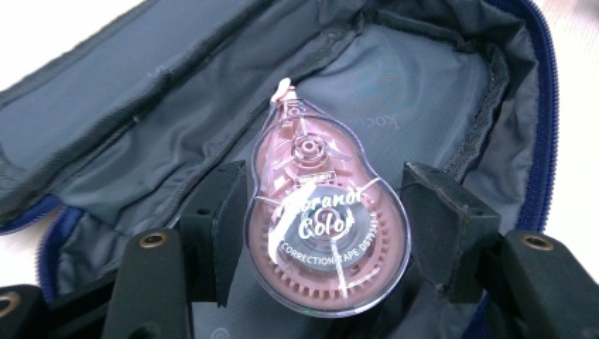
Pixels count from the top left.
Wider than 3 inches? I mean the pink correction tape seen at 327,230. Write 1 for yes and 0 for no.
0
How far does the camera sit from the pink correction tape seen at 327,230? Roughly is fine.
It's roughly 9 centimeters from the lens.
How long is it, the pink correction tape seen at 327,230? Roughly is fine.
6 centimeters end to end.
